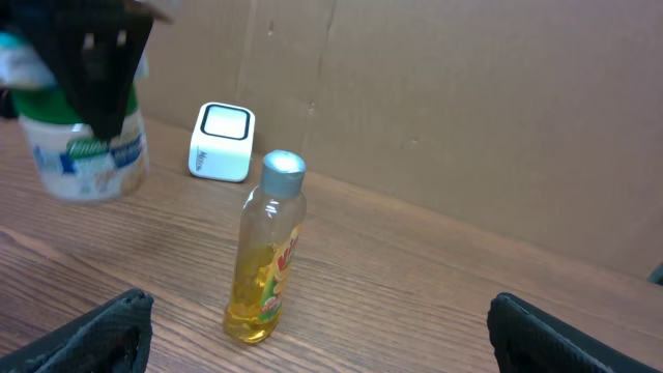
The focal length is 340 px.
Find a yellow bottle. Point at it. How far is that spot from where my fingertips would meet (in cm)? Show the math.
Where the fingertips would meet: pixel (327, 308), depth ≈ 9.5 cm
Yellow bottle: pixel (275, 206), depth ≈ 24.0 cm
Ahead = object depth − fingertip depth = 24.0 − 9.5 = 14.5 cm
Right of the fingertips ≈ -3.8 cm
Down from the fingertips ≈ -1.9 cm
Straight-line distance = √(ahead² + right² + down²) = √(14.5² + (-3.8)² + (-1.9)²) = 15.1 cm
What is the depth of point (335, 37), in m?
0.557
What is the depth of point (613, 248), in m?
0.585
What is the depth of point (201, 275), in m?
0.342
